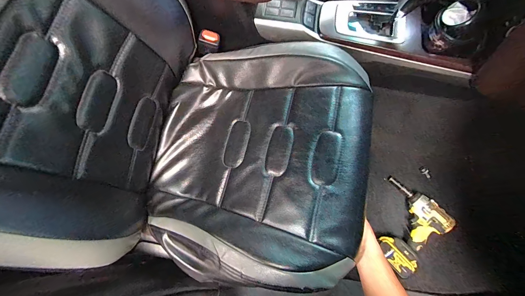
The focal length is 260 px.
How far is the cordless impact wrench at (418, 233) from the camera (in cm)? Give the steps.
Edges: (387, 176), (450, 231)
Real size parallel to the image plane: about 24.3 cm
Size in pixels = sqrt((450 - 387)^2 + (231 - 176)^2) = 84 px
Depth = focal length * real size / size in pixels = 260 * 24.3 / 84 = 75.2 cm
